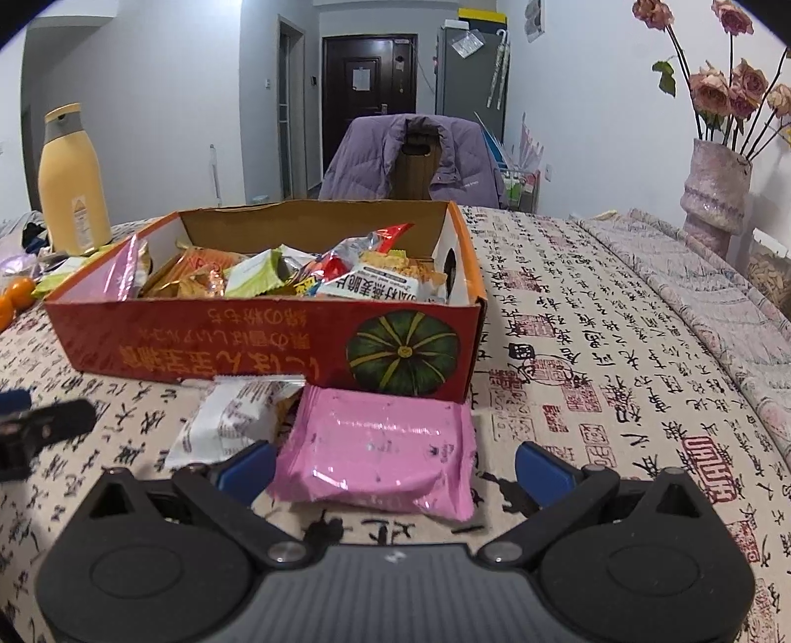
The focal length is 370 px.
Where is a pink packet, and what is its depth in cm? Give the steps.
Position in the image: (366, 449)
Endpoints: (287, 442), (472, 463)
Size in pixels = sqrt((472 - 287)**2 + (463 - 442)**2) = 186 px
True size ~ 8.6 cm
Depth = focal length * true size / size in pixels = 370 * 8.6 / 186 = 17.1 cm
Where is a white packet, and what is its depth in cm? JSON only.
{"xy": [242, 411], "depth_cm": 16.6}
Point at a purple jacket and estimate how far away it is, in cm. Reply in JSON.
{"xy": [468, 177], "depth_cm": 105.0}
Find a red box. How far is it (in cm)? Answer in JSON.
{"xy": [385, 346], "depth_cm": 18.7}
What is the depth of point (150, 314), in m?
0.18
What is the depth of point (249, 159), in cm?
241.3
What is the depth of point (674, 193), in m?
0.67
